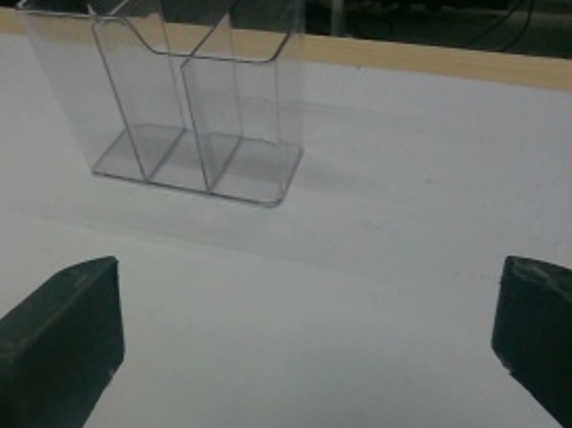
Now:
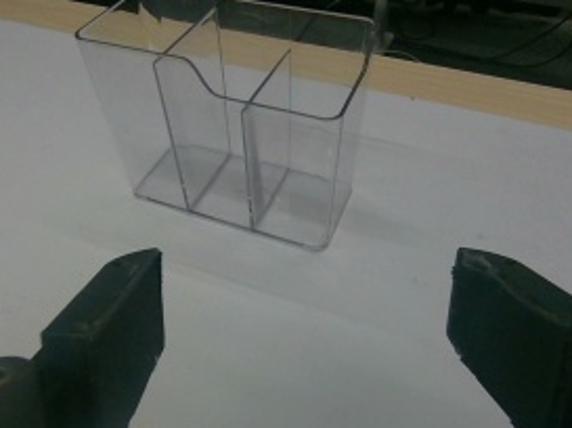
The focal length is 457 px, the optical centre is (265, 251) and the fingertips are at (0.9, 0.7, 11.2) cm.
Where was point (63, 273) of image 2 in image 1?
[23, 250]
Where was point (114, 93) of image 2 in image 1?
[60, 67]
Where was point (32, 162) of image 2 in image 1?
out of view
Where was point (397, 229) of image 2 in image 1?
[348, 182]
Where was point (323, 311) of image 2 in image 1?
[281, 260]
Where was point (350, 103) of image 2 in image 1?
[284, 47]
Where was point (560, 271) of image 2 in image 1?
[504, 205]
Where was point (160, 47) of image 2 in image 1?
[99, 12]
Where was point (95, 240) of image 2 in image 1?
[55, 217]
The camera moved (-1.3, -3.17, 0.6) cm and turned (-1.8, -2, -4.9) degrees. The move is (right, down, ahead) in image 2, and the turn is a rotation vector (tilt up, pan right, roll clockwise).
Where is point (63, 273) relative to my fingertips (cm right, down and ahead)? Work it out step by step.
Match in image 1: (23, 250)
Lens distortion: small
Corrected for the turn = (23, 250) rotated by (1.8, 2, 4.9) degrees = (44, 216)
Parallax in y = 216 - 273 = -57 px
Pixels from centre = 216 - 251 = -35 px
Depth = (focal length × move down - pixels from centre × move ahead) / parallax = (457 × (-3.17) - (-35) × 0.6) / (-57) = (-1448.69 - (-21)) / (-57) = -1427.69 / (-57) = 25.0 cm
Right of the camera = (x - centre x) × depth / focal length = (63 - 265) × 25.0 / 457 = -11.1 cm
Down from the camera = (y - centre y) × depth / focal length = (273 - 251) × 25.0 / 457 = 1.2 cm
Offset = (right, down, depth) - fingertips = (-11.1, 1.2, 25.0) - (0.9, 0.7, 11.2) = (-12.0, 0.5, 13.8) cm
Between the fingers? no
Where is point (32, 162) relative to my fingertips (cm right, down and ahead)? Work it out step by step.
Match in image 1: out of view, so can't triangulate
Depth ≈ 30.6 cm
Right of the camera = (x - centre x) × depth / focal length = (32 - 265) × 30.6 / 457 = -15.6 cm
Down from the camera = (y - centre y) × depth / focal length = (162 - 251) × 30.6 / 457 = -6.0 cm
Offset = (right, down, depth) - fingertips = (-15.6, -6.0, 30.6) - (0.9, 0.7, 11.2) = (-16.5, -6.7, 19.4) cm
Between the fingers? no
